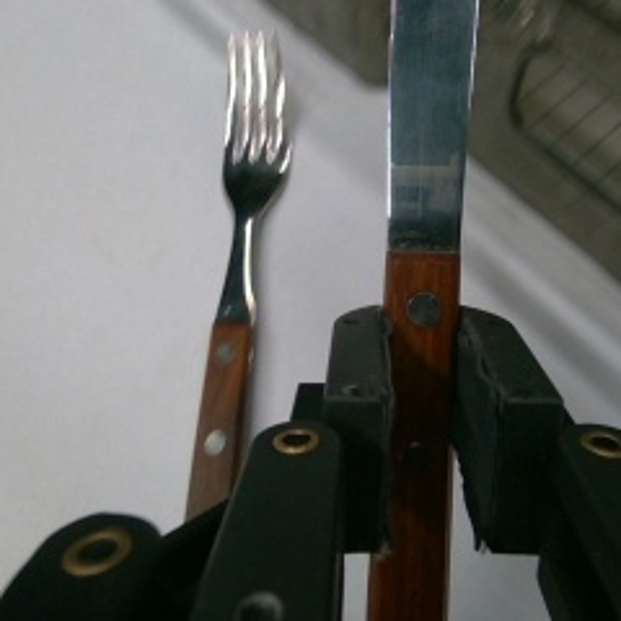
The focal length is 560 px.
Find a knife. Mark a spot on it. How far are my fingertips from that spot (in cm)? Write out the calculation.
Where the fingertips would meet: pixel (406, 343), depth ≈ 11.2 cm
Knife: pixel (433, 50), depth ≈ 7.7 cm
Forward = object depth - fingertip depth = 7.7 - 11.2 = -3.5 cm
Right of the fingertips ≈ 0.1 cm
Down from the fingertips ≈ -4.2 cm
Straight-line distance = √(forward² + right² + down²) = √((-3.5)² + 0.1² + (-4.2)²) = 5.5 cm
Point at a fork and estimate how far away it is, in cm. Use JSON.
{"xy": [257, 138], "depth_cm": 20.5}
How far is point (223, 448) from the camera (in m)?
0.159
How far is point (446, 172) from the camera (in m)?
0.081
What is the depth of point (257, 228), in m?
0.192
